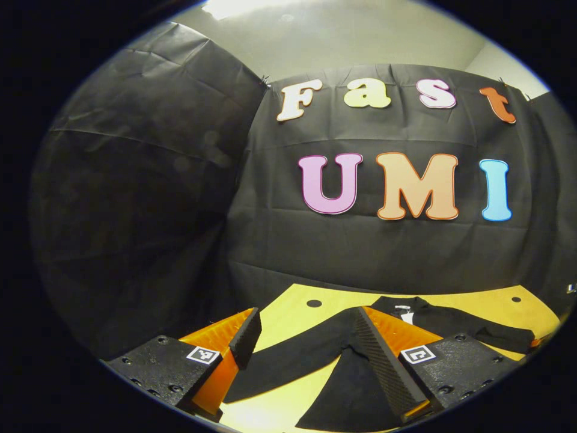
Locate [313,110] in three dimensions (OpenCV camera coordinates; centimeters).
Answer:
(11.3, -62.3, 84.5)

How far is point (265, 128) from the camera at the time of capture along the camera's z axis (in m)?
1.003

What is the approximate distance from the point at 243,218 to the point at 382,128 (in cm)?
84.8

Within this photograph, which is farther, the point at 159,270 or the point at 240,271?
the point at 240,271

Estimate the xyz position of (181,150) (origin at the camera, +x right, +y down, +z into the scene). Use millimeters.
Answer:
(-417, -285, 610)

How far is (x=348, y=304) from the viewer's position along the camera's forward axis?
1.773ft

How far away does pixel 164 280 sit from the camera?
0.545 m

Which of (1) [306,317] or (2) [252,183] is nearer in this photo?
(1) [306,317]

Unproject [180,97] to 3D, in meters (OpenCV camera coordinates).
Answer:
(-0.435, -0.511, 0.499)

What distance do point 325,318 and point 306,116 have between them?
3.312ft

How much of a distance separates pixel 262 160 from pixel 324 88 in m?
0.586

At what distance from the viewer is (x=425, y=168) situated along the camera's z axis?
581 mm

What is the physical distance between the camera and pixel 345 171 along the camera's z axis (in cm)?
75.9

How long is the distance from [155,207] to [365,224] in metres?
0.786

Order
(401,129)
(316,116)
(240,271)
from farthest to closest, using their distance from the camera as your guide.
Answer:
(240,271)
(316,116)
(401,129)

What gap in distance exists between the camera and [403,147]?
62.4 cm

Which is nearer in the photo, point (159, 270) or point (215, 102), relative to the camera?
point (159, 270)

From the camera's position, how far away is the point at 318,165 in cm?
83.0

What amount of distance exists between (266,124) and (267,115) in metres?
0.075

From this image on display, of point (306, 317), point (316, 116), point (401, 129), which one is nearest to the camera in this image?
point (306, 317)

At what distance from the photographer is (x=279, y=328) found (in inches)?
16.79

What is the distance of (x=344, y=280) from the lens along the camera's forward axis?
0.762 meters

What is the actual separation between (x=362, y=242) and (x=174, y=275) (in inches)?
29.89
